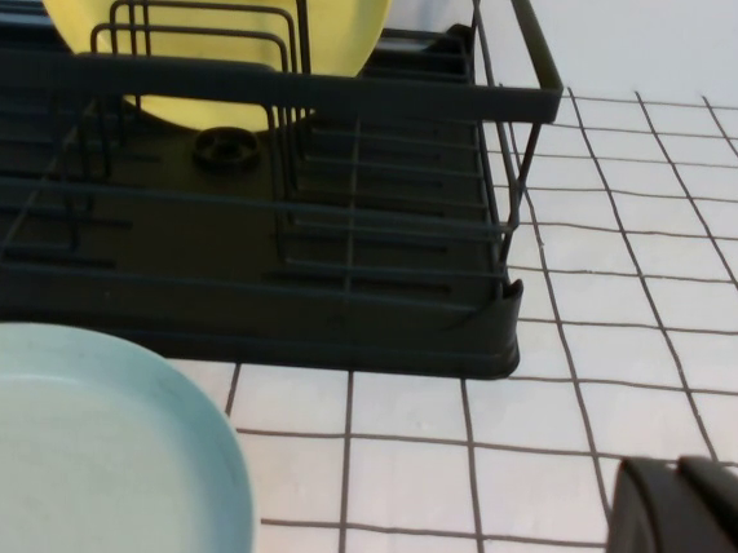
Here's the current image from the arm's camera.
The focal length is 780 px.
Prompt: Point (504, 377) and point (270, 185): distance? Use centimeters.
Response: Close to 16.4 centimeters.

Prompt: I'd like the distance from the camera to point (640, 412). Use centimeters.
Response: Around 32.4 centimeters.

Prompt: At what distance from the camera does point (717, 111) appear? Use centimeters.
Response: Point (717, 111) sits about 55.0 centimeters away.

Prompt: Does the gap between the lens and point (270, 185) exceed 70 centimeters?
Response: nope

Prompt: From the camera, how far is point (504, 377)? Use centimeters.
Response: Close to 33.0 centimeters.

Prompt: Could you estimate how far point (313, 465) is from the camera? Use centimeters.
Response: 28.7 centimeters.

